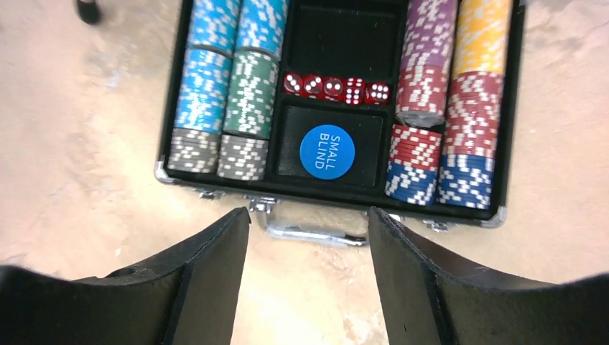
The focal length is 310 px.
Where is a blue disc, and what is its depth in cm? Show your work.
Pixel: (326, 144)
Edges: (299, 152), (354, 152)
Size in the image = 354 - 299 = 55 px
True size: about 4.9 cm
Depth = focal length * true size / size in the image = 310 * 4.9 / 55 = 27.6 cm
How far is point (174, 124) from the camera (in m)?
0.274
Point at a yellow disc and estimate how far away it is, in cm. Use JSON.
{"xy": [482, 21], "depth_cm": 24.9}
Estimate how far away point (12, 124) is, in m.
0.320
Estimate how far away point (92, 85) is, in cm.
31.6
